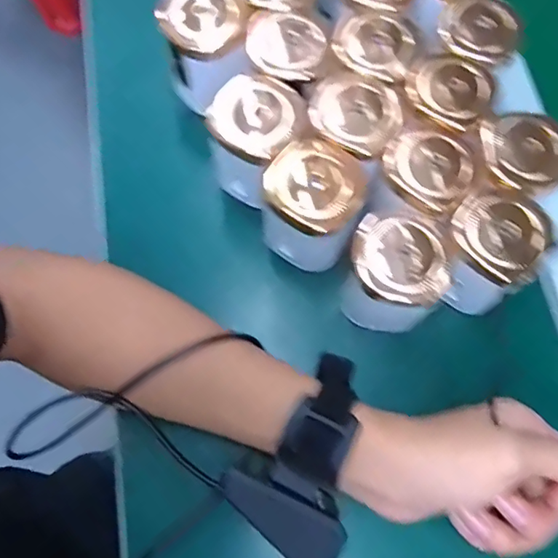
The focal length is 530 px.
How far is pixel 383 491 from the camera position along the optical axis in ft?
0.87

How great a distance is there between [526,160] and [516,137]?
0.052ft

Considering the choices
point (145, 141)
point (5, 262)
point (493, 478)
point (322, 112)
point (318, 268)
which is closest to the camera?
point (493, 478)

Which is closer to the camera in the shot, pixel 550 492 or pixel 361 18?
pixel 550 492

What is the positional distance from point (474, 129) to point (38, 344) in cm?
28.8

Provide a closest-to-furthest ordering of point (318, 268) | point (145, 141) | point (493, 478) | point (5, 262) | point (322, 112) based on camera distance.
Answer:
point (493, 478) < point (5, 262) < point (322, 112) < point (318, 268) < point (145, 141)

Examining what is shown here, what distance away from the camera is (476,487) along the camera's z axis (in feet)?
0.82

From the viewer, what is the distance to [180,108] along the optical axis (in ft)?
1.34

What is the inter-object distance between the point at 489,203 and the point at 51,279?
25.2 cm

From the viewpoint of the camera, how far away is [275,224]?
0.35 m

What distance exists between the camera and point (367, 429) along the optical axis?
0.882 feet

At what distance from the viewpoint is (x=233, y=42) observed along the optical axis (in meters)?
0.35

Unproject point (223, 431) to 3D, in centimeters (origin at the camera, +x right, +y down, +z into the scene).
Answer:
(-3.1, 8.6, 30.1)

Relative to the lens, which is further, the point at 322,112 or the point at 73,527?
the point at 73,527

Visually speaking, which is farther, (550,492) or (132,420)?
(132,420)

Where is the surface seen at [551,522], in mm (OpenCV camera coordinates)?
(136, 122, 261)

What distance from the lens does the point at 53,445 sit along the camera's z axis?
0.33 m

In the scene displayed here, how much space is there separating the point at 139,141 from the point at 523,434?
0.33m

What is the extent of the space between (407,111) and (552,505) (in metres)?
0.24

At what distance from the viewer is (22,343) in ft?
0.96

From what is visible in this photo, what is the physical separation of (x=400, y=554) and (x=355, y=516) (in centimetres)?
3.9

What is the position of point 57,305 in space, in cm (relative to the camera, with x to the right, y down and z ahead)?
(-12.1, 1.4, 29.4)

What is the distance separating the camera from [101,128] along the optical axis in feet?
1.33
